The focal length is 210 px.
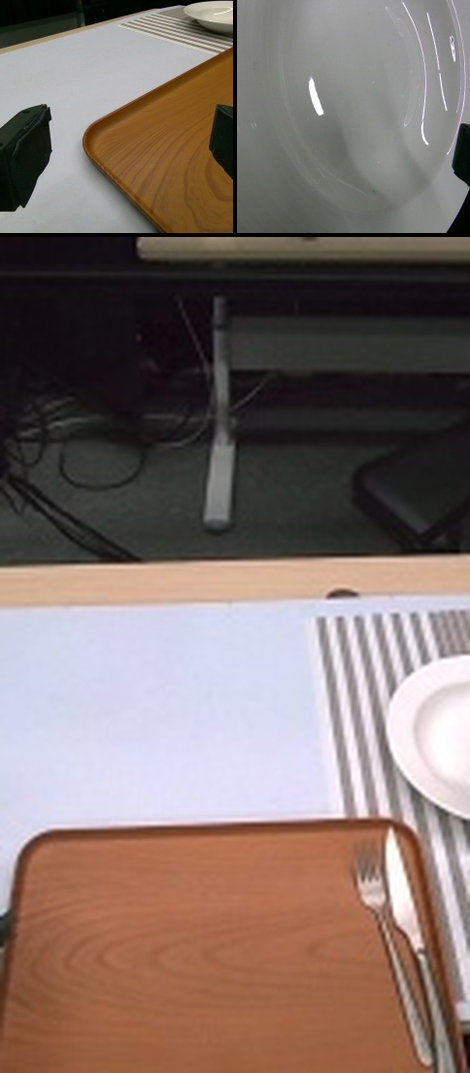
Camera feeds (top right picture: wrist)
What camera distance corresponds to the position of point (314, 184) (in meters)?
0.088

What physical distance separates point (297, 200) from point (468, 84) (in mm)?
152

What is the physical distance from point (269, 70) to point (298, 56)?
21 mm

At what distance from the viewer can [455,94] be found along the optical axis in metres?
0.166

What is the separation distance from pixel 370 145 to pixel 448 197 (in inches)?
2.53

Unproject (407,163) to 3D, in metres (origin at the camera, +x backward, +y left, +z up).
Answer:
(-0.137, -0.033, -0.030)

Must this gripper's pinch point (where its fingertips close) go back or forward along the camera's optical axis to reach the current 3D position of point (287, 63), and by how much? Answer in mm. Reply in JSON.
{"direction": "back", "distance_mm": 21}

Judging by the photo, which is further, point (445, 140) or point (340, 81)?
point (445, 140)

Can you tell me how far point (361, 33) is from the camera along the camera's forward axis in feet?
0.407

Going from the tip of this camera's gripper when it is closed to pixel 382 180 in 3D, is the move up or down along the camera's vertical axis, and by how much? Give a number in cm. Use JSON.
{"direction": "down", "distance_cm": 3.0}

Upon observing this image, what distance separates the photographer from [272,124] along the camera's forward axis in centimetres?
7.5

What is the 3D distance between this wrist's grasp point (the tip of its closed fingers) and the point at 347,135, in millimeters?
6

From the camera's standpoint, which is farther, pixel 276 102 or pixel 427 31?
pixel 427 31

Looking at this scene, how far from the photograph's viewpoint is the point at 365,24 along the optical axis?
126mm

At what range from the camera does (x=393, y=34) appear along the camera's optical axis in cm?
14.2

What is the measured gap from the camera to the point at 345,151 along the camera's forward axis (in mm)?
115

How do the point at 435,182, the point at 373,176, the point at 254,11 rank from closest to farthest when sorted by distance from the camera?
the point at 254,11, the point at 373,176, the point at 435,182

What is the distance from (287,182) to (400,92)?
0.099 m

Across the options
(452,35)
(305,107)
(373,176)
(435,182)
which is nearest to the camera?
(305,107)

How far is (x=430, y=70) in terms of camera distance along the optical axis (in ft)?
0.531

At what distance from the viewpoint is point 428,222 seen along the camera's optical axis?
0.125 meters

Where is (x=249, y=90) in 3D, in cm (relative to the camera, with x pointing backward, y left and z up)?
(-6.6, 3.5, 0.9)

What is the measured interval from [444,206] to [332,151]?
8.3 centimetres

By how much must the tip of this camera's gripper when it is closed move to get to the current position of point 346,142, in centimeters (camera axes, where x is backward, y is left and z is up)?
(-0.3, 0.1, -0.8)

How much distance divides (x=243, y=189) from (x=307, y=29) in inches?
2.98

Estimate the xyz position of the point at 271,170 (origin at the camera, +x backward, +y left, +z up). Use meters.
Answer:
(-0.070, 0.028, -0.019)

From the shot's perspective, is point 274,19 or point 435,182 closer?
point 274,19
